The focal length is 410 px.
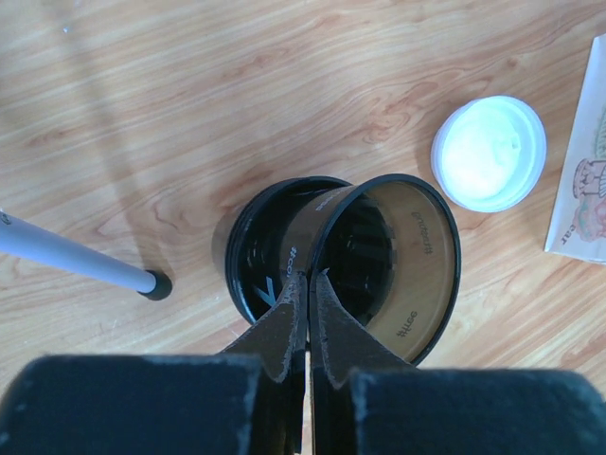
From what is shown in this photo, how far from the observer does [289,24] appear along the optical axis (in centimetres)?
30.5

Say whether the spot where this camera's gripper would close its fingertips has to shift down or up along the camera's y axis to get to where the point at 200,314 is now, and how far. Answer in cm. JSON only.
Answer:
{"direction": "down", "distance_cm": 4.6}

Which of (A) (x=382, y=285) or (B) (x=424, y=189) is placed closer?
(B) (x=424, y=189)

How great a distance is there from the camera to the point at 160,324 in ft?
0.982

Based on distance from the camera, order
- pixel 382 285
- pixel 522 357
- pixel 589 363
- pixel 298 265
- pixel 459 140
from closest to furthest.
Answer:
1. pixel 298 265
2. pixel 382 285
3. pixel 459 140
4. pixel 522 357
5. pixel 589 363

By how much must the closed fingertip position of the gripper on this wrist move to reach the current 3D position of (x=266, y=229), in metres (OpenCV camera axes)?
(-0.020, -0.018, 0.057)

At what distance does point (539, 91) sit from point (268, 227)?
314 millimetres

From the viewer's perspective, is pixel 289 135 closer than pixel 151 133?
No

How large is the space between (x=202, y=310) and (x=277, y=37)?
0.690ft

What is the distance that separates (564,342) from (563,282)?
0.209ft

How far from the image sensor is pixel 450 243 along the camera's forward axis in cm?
18.7

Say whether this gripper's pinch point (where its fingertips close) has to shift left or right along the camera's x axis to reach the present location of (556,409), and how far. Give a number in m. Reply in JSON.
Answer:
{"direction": "right", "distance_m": 0.018}

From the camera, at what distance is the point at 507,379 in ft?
0.109

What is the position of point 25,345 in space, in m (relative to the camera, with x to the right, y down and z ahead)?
(-0.187, 0.079, 0.277)

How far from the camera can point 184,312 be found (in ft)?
0.994

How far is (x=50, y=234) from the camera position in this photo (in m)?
0.170

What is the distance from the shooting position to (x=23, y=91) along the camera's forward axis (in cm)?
26.5

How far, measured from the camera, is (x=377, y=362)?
7.5 cm

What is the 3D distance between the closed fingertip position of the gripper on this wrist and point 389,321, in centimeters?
7.0

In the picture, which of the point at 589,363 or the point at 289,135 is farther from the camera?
the point at 589,363

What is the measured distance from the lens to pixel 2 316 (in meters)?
0.272

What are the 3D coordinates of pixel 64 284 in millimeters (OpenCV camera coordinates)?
(-162, 39, 280)

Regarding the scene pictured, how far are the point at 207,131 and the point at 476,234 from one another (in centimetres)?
24.8

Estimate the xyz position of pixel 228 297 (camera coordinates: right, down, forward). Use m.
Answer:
(-0.056, 0.053, 0.311)

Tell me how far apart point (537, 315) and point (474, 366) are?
83 mm

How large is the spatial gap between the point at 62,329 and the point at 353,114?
0.263 metres

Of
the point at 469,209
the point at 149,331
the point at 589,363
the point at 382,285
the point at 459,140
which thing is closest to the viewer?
the point at 382,285
